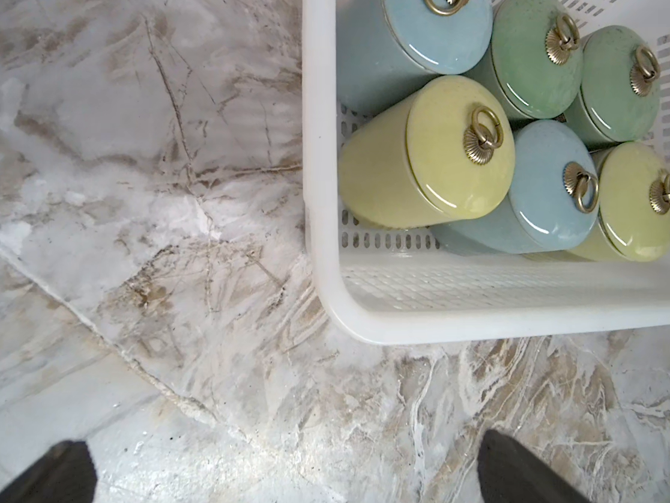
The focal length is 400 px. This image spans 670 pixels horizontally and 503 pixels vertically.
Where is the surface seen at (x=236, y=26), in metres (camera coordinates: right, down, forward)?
(-0.070, -0.148, 0.270)

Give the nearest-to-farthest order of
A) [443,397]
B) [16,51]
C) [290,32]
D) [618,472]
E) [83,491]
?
[83,491] < [16,51] < [290,32] < [443,397] < [618,472]

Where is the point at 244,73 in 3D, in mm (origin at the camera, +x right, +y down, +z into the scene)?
(-65, -117, 272)

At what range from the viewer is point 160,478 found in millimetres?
246

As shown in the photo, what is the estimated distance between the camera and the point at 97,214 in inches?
9.04

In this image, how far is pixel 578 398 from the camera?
418mm

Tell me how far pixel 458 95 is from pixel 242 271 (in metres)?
0.167

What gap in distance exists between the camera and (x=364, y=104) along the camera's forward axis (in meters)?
0.289

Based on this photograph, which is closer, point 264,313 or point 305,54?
point 305,54

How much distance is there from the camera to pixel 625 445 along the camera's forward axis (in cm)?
44.7

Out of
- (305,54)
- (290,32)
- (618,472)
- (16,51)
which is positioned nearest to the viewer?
(305,54)

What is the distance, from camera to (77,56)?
224mm

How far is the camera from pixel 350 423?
307 mm

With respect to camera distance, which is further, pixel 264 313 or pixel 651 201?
pixel 651 201

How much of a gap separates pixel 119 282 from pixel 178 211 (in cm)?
5.4

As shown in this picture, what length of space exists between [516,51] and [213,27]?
19.6 cm

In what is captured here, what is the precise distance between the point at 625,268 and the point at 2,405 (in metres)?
0.464

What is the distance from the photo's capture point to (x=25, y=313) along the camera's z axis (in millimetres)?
213

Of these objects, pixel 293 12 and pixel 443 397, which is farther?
pixel 443 397

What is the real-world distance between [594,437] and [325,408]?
289mm

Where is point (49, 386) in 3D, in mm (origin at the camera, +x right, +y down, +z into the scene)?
(-165, 72, 218)

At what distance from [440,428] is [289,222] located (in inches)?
7.83

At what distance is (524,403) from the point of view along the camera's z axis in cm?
38.7
